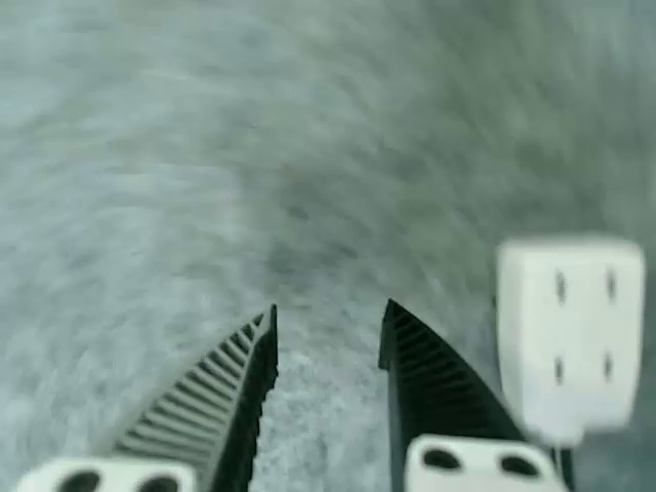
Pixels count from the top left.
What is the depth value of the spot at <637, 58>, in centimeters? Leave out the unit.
12.3
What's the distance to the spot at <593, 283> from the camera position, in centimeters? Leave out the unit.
11.3
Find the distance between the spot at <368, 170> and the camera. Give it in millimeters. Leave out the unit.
129
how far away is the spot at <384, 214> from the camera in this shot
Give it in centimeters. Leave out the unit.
13.1
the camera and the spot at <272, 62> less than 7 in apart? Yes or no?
Yes.
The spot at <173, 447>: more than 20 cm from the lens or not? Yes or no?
No.
